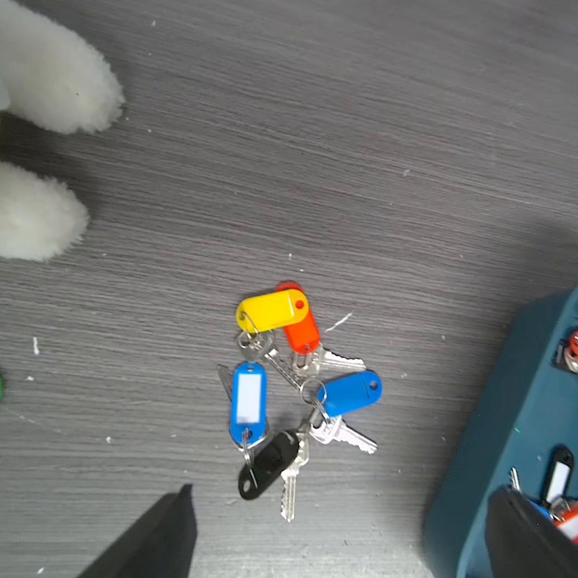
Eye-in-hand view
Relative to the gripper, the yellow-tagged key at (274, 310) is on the left.
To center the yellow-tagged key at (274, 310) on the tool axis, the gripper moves 3.8 cm left and 2.6 cm down.
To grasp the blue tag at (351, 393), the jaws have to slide right.
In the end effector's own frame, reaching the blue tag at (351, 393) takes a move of 1.4 cm right, 8.0 cm down and 14.4 cm forward.
